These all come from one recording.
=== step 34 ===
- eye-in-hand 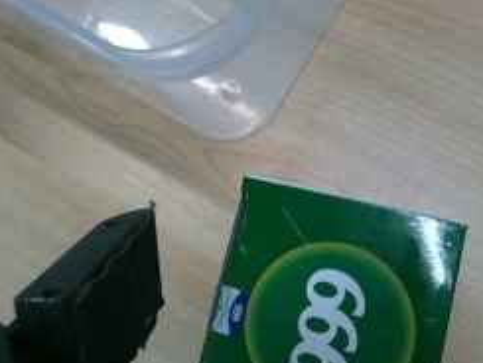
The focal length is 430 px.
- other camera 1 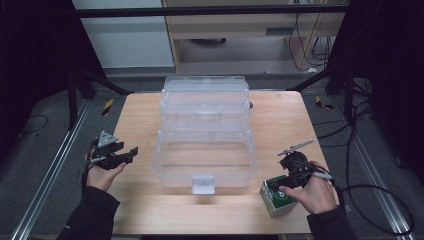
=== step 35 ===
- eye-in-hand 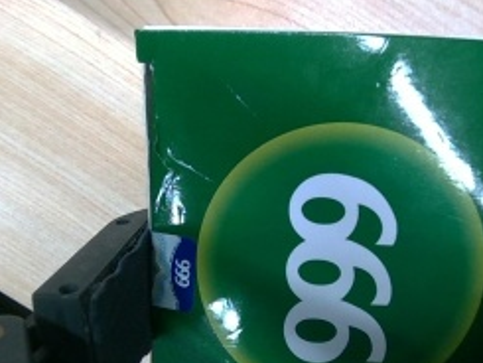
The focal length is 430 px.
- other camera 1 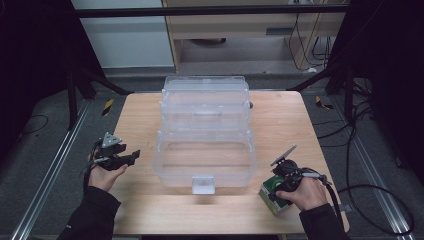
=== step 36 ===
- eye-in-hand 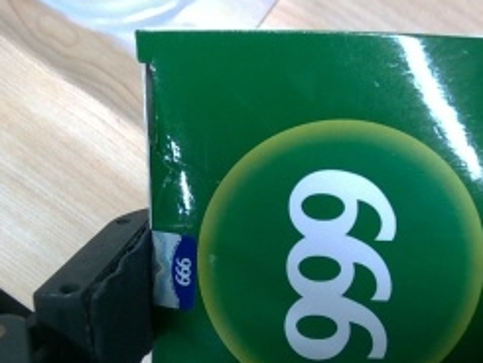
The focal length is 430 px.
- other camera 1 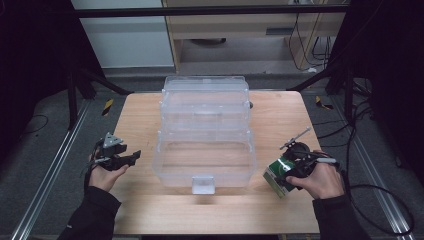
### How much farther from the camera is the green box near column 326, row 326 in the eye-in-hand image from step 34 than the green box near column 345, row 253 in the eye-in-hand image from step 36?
5.4 cm

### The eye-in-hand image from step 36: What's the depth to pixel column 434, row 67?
around 7.3 cm

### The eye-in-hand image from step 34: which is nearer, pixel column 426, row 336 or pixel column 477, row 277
pixel column 426, row 336

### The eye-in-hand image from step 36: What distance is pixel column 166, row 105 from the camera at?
around 8.1 cm

